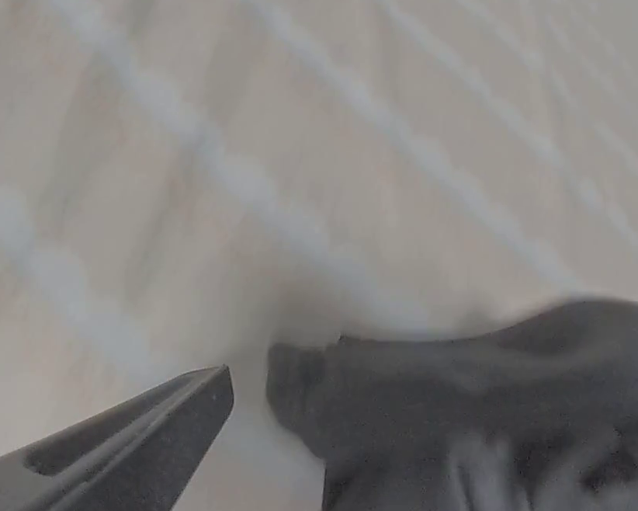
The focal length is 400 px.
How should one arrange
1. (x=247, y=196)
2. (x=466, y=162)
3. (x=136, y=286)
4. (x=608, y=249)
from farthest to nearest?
(x=608, y=249)
(x=466, y=162)
(x=247, y=196)
(x=136, y=286)

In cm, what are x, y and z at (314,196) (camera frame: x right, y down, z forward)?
(-0.2, -2.5, 17.4)

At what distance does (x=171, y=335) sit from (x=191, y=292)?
17 mm

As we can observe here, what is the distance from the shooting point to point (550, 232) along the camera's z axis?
21.1 centimetres

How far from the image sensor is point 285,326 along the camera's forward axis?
15.7 cm

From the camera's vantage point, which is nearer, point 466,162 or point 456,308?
point 456,308

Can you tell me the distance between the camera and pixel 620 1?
0.403m

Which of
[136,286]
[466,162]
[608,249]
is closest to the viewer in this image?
[136,286]

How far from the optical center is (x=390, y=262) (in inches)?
6.92

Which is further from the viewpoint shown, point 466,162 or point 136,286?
point 466,162

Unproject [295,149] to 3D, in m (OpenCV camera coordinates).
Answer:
(-0.011, -0.046, 0.176)

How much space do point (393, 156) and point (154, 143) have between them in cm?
10.9

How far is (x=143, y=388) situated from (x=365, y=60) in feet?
0.606

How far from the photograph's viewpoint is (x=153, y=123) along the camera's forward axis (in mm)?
157

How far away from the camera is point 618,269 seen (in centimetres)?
22.4

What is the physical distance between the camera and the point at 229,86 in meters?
0.172

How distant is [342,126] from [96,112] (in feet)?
0.356

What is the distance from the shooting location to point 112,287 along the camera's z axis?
0.462 ft

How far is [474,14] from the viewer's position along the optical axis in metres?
0.250

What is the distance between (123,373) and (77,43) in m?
0.134

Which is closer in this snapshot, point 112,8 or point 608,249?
point 112,8

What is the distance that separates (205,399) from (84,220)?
86 millimetres

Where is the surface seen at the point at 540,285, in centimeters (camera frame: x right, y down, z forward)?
(11.8, 2.0, 19.8)
